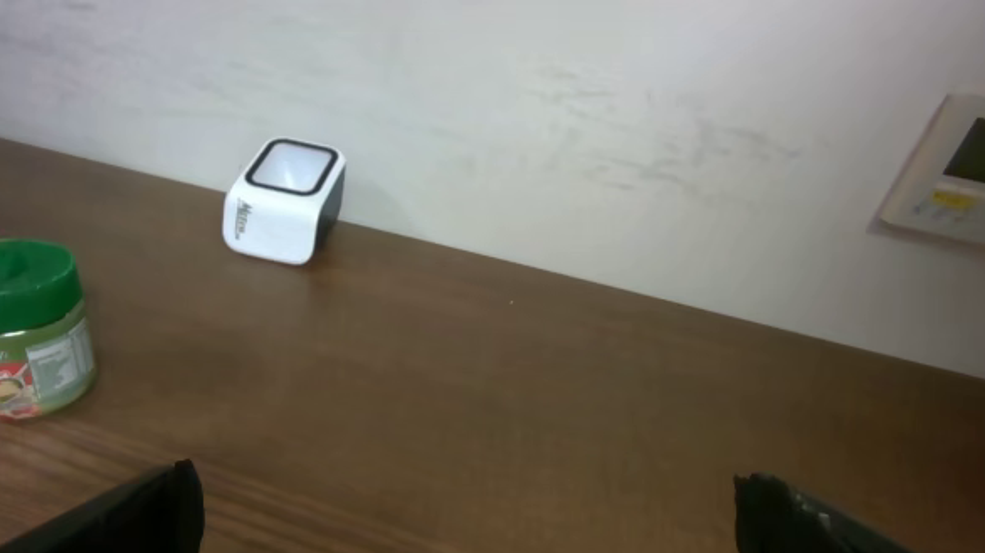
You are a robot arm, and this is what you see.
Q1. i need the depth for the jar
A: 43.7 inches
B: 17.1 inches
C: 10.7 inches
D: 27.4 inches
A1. C

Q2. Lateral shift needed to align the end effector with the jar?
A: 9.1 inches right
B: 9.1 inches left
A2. B

